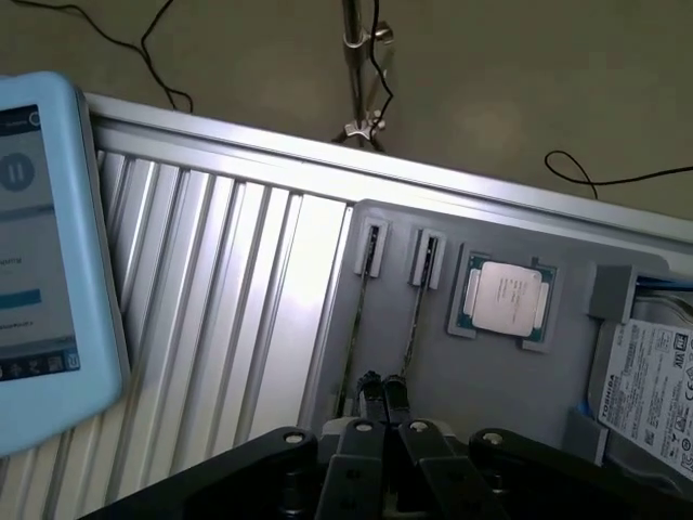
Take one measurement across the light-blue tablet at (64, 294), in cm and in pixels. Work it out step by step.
True size ~ 21.1 cm
Edges: (64, 77), (64, 430)
Size in pixels = 430 - 77 = 353 px
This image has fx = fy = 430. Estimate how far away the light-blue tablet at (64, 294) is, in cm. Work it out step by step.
Distance = focal length * true size / size in pixels = 430 * 21.1 / 353 = 25.7 cm
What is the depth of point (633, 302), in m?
0.236
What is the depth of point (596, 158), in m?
1.114
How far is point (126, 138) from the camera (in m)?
0.288
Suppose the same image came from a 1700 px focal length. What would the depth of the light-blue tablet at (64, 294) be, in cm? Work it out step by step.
Distance = focal length * true size / size in pixels = 1700 * 21.1 / 353 = 101.6 cm
